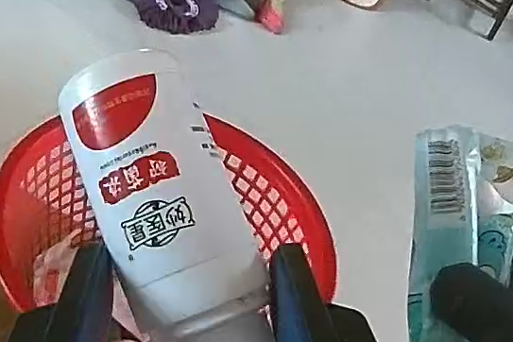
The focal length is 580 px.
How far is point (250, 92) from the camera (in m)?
1.798
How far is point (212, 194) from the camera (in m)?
0.110
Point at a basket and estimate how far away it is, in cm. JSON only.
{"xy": [41, 204], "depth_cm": 36.4}
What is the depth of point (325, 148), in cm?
168.9
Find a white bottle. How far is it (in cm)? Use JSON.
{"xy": [166, 208], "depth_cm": 10.6}
